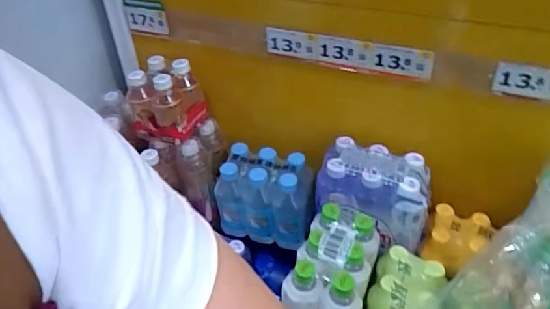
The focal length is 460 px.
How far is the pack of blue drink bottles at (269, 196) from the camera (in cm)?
86.3
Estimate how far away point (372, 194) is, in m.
0.723
